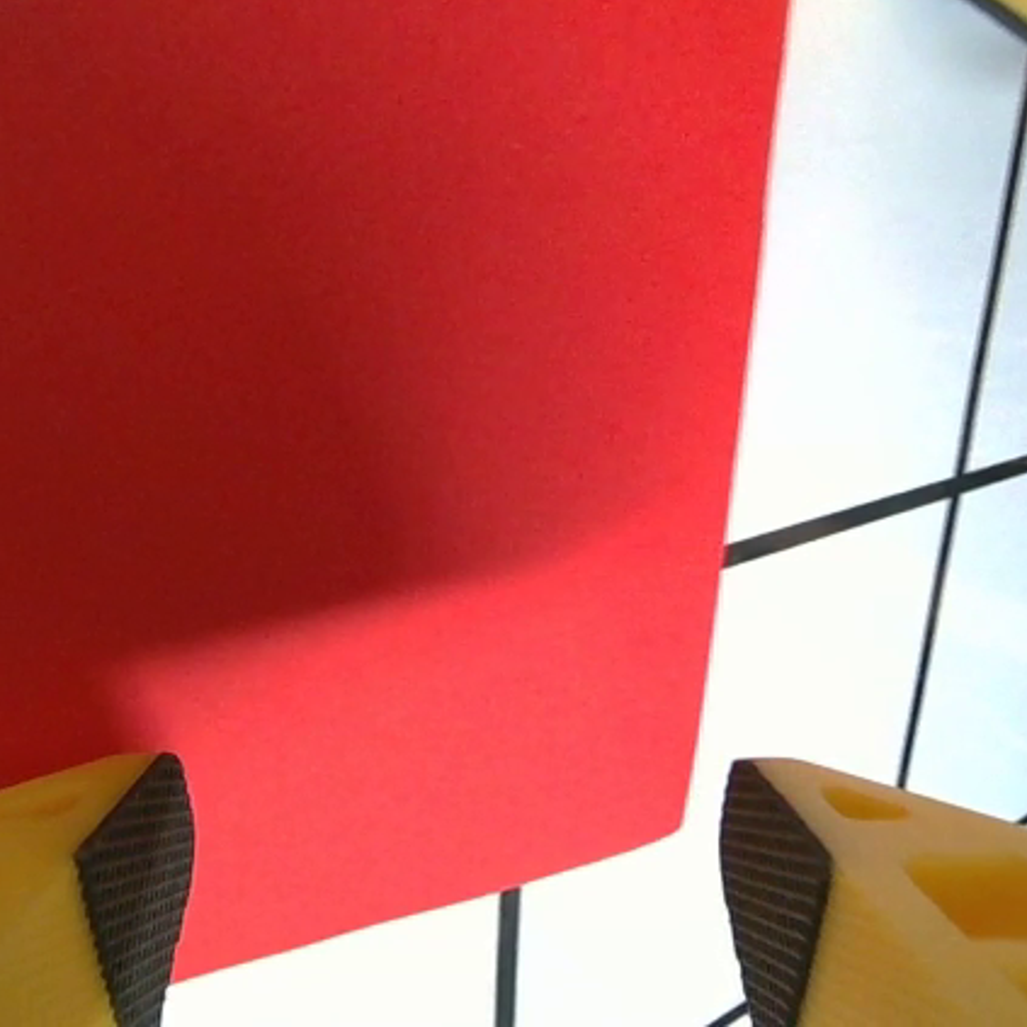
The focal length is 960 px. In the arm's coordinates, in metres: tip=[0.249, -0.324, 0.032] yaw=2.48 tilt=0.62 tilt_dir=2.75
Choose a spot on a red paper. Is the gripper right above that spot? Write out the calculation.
Red paper: at (341, 178)
Going straight down, the gripper lands at: (339, 690)
Gap right in the picture ≈ 0.002 m
Gap up in the picture ≈ 0.057 m
Picture right, in the arm's axes = (cos(yaw), sin(yaw)) = (cos(2.48), sin(2.48)) = (-0.789, 0.614)
Picture up, in the arm's axes = (-sin(yaw), cos(yaw)) = (-0.614, -0.789)
Move = gap right × picture right + gap up × picture up = 0.002 × (-0.789, 0.614) + 0.057 × (-0.614, -0.789) = (-0.037, -0.044) m
Goal = tip + move = (0.249, -0.324) + (-0.037, -0.044) = (0.212, -0.368) m
Distance to move = √((-0.037)² + (-0.044)²) = 0.057 m
Lined up (within 0.02 m)? 0.057 ≥ 0.02, so no
